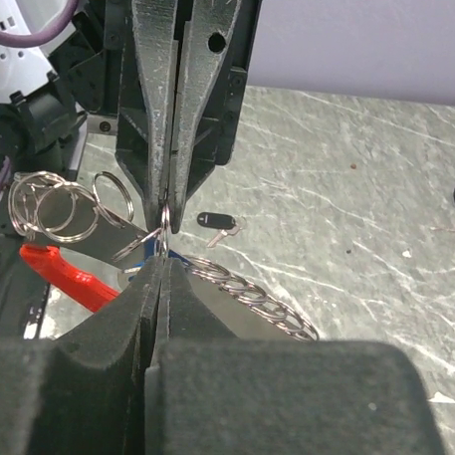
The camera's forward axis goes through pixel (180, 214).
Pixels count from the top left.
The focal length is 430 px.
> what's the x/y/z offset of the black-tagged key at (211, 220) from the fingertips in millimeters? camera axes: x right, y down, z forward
[46, -10, 404]
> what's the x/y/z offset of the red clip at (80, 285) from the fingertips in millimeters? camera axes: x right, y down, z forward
[-40, 14, 48]
